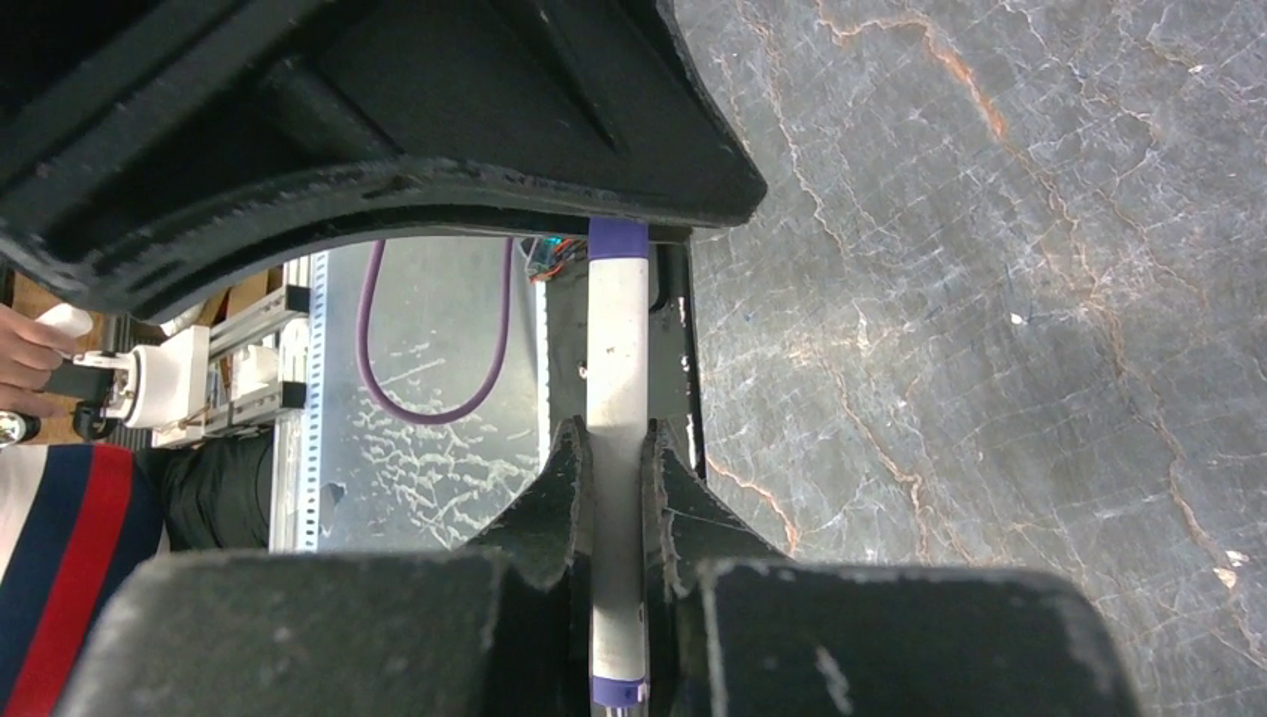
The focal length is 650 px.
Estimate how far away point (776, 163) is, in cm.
35.0
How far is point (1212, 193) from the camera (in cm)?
22.9
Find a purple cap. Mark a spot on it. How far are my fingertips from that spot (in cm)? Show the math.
Where the fingertips would meet: at (623, 433), depth ≈ 15.0 cm
Purple cap: at (617, 235), depth ≈ 13.4 cm
Forward = object depth − fingertip depth = 13.4 − 15.0 = -1.6 cm
Right of the fingertips ≈ -0.1 cm
Down from the fingertips ≈ -4.3 cm
Straight-line distance = √(forward² + right² + down²) = √((-1.6)² + (-0.1)² + (-4.3)²) = 4.6 cm
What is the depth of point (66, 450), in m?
0.811
